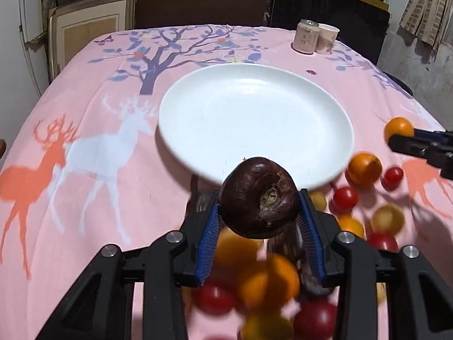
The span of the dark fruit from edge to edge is 4.1 centimeters.
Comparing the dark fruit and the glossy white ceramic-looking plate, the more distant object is the glossy white ceramic-looking plate.
